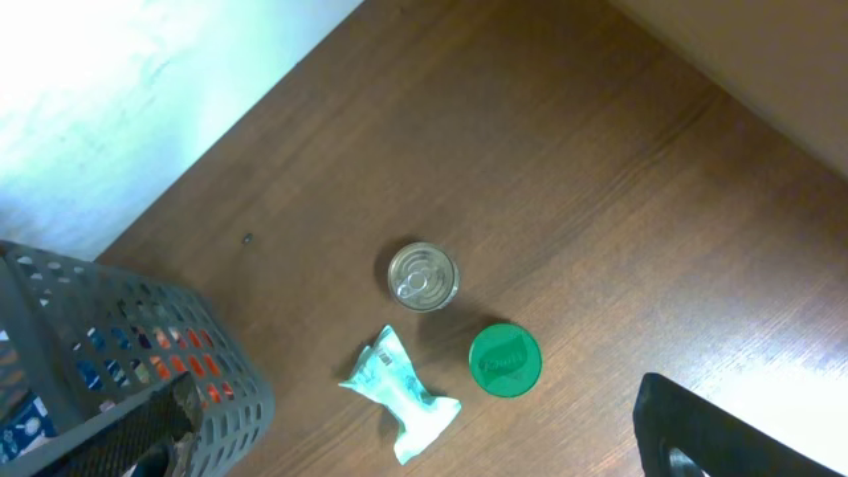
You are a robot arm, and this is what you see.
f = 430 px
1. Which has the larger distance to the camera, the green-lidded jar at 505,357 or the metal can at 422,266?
The metal can.
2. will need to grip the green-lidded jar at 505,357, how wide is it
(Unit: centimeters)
6.4 centimetres.
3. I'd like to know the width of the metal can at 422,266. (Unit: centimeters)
7.7 centimetres.
